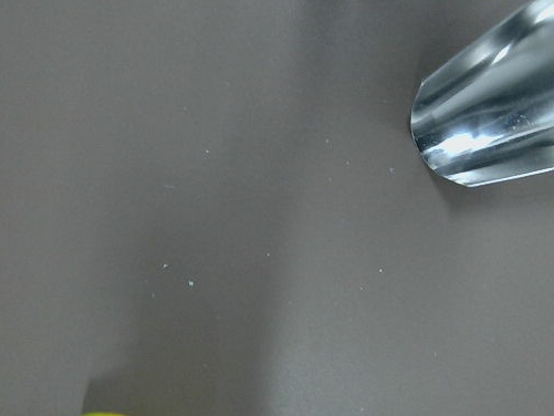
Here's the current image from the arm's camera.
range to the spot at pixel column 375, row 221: 31.8 cm.
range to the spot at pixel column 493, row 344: 31.4 cm.
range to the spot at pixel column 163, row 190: 32.7 cm.
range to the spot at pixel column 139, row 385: 33.1 cm.
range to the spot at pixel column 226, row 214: 32.5 cm.
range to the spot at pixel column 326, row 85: 31.8 cm.
